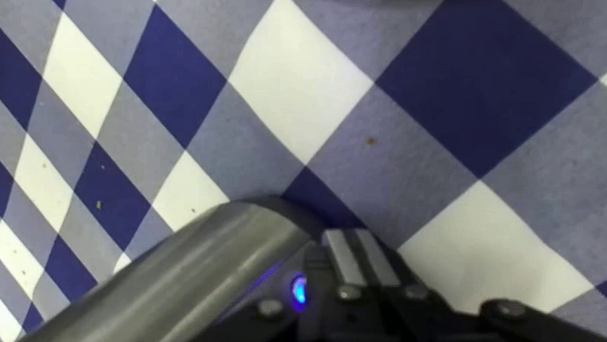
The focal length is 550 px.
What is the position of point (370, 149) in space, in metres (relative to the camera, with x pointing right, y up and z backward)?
(0.023, 0.007, -0.198)

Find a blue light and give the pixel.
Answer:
(298, 290)

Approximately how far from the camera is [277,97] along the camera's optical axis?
21.1 cm

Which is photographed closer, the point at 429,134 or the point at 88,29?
the point at 429,134

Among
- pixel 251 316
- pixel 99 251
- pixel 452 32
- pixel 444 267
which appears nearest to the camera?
pixel 251 316

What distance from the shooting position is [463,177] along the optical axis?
0.604ft

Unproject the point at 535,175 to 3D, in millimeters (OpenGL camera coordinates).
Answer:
(68, -2, -173)

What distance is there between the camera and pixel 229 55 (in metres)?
0.22

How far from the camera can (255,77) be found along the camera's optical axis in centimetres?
21.3

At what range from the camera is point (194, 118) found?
235 millimetres

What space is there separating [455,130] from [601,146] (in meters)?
0.04

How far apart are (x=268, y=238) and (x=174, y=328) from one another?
0.05m

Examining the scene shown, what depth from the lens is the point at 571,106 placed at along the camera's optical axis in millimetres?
163

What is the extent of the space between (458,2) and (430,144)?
44mm

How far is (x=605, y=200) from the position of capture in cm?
16.6

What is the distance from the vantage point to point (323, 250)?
6.47 inches

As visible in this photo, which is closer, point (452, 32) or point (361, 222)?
point (452, 32)

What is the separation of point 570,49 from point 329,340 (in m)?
0.10
